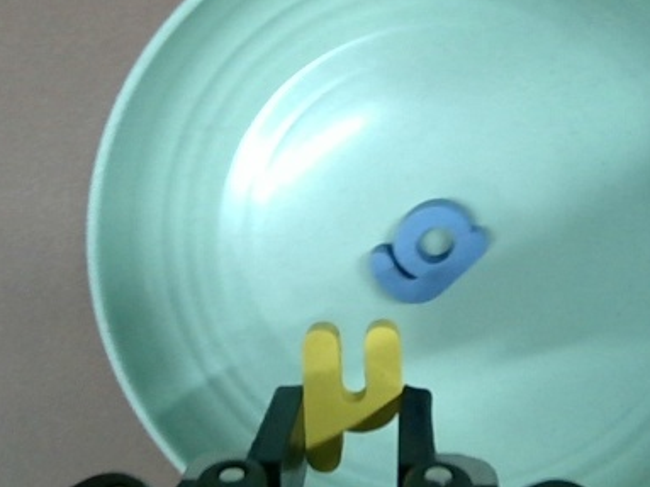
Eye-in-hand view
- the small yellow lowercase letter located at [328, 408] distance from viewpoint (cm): 15
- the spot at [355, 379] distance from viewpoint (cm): 21
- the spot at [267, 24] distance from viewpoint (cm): 19
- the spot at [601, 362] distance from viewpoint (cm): 20
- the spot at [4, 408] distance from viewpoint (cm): 25
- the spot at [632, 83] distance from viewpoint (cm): 17
